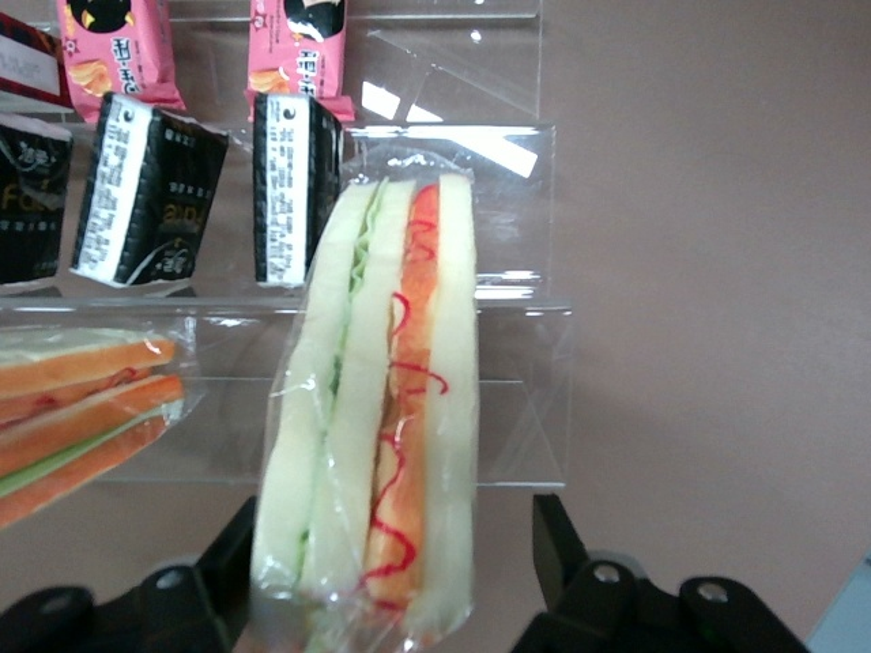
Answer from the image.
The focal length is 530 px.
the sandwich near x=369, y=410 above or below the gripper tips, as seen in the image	above
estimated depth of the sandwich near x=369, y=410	136 millimetres
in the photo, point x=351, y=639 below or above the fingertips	below
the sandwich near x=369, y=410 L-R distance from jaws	left 9 millimetres
